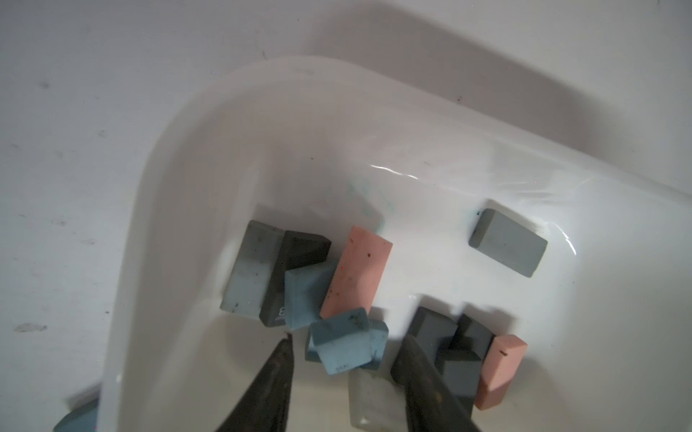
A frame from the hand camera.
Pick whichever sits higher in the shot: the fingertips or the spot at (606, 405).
The fingertips.

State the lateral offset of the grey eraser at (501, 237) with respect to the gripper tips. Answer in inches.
Right by 3.7 in.

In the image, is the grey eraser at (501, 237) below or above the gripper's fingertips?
Above.

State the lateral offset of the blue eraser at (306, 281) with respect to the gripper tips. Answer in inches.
Left by 0.7 in.

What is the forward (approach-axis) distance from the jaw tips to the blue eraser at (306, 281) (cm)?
2.6 cm.

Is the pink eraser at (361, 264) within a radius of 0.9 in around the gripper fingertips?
Nope.

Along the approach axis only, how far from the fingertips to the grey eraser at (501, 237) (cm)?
6.0 cm.

